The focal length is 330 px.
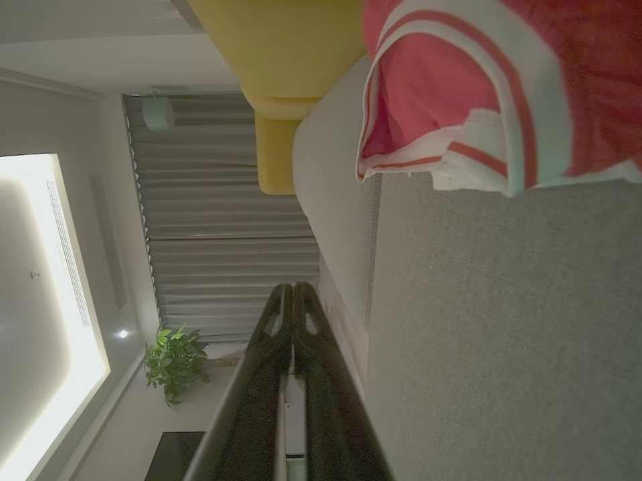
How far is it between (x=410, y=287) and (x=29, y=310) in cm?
315.7

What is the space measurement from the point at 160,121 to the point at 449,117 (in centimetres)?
322.9

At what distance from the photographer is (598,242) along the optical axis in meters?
0.133

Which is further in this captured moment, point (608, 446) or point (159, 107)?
point (159, 107)

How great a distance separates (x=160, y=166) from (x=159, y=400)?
2.460 meters

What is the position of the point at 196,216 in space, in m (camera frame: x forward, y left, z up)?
(3.626, 1.389, 0.274)

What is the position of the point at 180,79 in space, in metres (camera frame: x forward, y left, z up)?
(2.610, 1.113, 1.278)

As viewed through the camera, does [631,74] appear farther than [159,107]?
No

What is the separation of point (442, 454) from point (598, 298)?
0.552 feet

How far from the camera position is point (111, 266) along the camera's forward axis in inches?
133.62

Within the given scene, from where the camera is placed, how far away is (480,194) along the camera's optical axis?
7.93 inches

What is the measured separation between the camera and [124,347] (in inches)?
140.14

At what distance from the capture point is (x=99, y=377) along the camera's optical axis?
3015 mm

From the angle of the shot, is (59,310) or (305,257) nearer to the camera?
(59,310)

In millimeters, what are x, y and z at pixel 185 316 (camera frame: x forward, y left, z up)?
(3971, 1705, -965)

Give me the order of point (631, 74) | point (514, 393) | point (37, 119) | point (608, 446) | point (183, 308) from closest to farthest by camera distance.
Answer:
point (631, 74) < point (608, 446) < point (514, 393) < point (37, 119) < point (183, 308)

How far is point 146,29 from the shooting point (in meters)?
1.517

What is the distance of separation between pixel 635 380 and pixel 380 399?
0.291 m

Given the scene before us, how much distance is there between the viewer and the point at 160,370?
10.341 feet

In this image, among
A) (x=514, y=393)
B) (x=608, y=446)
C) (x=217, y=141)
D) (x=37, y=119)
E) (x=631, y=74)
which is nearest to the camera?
(x=631, y=74)

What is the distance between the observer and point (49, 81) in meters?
2.359

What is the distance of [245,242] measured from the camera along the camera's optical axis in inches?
148.73

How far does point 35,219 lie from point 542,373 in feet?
10.792
